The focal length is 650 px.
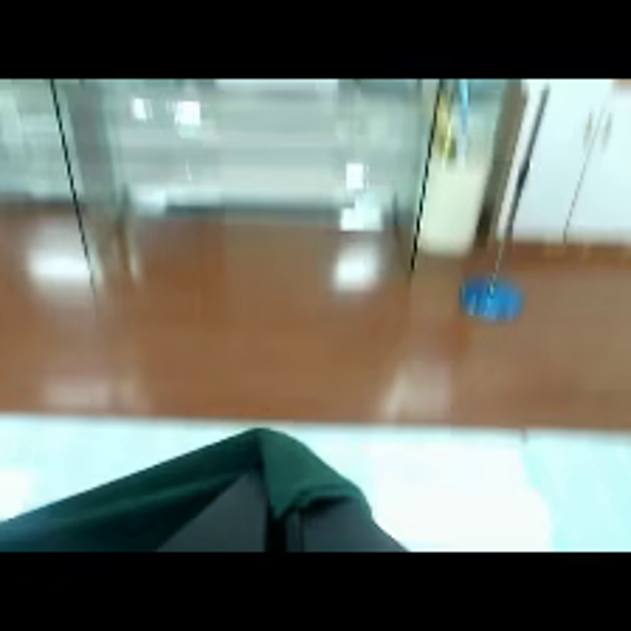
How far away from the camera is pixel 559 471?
0.887 meters

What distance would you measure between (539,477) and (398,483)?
0.635 ft

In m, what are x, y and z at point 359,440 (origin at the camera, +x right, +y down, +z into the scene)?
(0.123, 0.130, 0.929)

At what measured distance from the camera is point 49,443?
91.8 cm

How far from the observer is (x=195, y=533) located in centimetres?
13.8

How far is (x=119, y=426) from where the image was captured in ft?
3.096

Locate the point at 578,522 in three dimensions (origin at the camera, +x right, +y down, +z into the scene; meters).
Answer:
(0.386, 0.218, 0.820)

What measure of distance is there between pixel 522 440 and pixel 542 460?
40 millimetres

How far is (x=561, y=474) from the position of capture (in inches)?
34.79

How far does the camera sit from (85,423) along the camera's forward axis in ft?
3.109

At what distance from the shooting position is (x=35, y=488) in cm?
85.4

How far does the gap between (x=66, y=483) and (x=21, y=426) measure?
13.8cm

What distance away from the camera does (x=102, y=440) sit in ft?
3.025

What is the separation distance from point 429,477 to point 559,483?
0.173m

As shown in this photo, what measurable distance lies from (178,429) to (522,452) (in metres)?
0.492

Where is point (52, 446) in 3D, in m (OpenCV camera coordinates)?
(-0.314, 0.136, 0.914)

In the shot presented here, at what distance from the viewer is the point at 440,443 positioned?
926mm

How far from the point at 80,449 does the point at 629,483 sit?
2.466 ft
